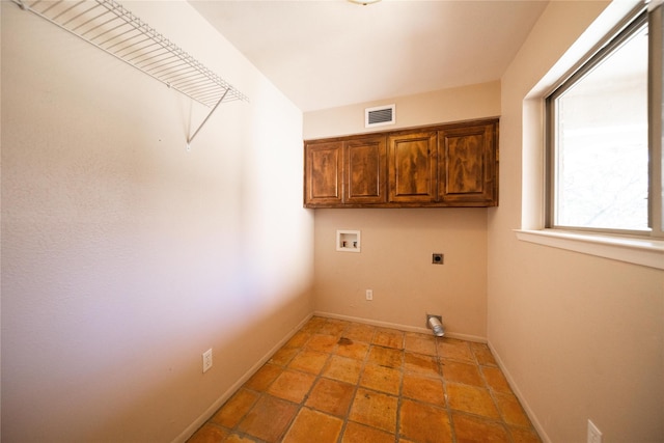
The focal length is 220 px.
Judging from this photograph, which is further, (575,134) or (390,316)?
(390,316)

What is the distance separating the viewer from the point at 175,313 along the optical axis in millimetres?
1232

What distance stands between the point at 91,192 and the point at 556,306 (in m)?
2.28

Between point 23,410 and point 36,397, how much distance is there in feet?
0.12

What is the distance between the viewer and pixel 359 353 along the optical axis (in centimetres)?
209

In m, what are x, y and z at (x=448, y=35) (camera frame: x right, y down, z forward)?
(0.80, -1.28, 1.52)

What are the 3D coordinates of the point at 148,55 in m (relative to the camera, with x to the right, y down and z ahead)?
(-0.90, -0.82, 1.09)

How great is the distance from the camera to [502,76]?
195cm

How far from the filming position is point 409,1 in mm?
1284

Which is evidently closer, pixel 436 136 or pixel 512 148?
pixel 512 148

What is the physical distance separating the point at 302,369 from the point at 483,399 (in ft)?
4.41

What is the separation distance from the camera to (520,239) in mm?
1584

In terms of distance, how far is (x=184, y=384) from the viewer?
4.18ft

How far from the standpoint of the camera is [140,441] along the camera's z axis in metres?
1.07

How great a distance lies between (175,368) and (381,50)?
247 centimetres

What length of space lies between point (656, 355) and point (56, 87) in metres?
2.26

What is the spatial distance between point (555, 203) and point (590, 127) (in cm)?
50

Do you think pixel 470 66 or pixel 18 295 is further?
pixel 470 66

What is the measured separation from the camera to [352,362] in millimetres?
1951

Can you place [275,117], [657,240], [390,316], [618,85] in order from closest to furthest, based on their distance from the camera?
[657,240]
[618,85]
[275,117]
[390,316]

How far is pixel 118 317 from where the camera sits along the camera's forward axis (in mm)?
992

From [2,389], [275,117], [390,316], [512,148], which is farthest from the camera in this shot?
[390,316]

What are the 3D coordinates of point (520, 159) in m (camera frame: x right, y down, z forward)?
(1.36, -0.45, 1.60)
